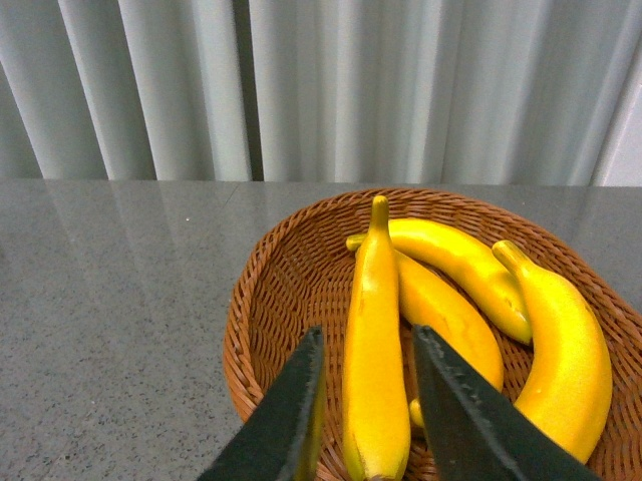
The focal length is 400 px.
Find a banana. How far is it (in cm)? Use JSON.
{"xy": [375, 405], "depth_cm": 20.7}
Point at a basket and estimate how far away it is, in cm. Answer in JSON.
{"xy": [293, 288], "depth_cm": 34.3}
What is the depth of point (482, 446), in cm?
6.8
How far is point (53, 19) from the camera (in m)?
0.56
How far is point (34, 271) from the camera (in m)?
0.42
